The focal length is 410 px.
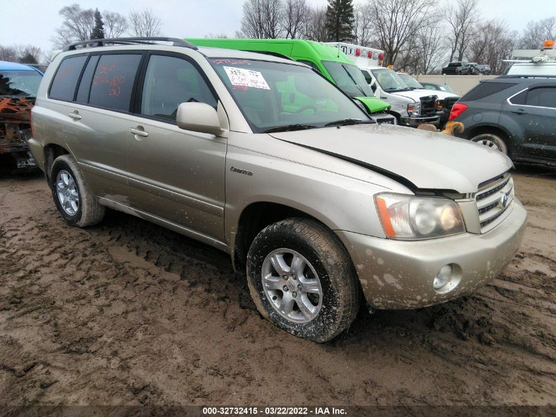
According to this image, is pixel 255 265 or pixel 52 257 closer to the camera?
pixel 255 265

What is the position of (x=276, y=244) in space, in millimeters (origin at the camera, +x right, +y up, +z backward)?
(-10, -224, -2584)

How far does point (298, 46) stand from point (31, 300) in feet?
22.9

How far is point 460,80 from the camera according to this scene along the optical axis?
3065 centimetres

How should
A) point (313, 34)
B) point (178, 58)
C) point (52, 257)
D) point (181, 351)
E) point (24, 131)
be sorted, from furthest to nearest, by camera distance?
point (313, 34) > point (24, 131) > point (52, 257) > point (178, 58) > point (181, 351)

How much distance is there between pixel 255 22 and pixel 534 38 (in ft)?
129

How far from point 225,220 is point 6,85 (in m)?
7.06

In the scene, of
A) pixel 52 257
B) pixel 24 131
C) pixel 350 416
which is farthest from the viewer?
pixel 24 131

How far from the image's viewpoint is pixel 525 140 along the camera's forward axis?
7.01 m

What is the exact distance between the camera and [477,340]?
2.67 m

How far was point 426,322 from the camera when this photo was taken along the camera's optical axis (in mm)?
2880

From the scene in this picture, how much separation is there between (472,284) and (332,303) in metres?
0.79

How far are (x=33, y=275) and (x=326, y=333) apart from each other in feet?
8.42

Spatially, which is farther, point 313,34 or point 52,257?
point 313,34

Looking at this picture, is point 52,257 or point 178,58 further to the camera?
point 52,257

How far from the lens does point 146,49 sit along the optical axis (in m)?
3.52

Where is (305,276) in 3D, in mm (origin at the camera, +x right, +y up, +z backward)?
(175, -424, -2568)

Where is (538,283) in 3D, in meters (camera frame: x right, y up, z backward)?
(2.16, -0.62, -3.41)

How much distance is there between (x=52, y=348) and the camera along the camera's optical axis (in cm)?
254

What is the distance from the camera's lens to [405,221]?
2163 millimetres

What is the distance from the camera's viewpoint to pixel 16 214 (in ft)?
16.6

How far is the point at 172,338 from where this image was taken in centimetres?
266

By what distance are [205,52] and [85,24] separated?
71.6 meters
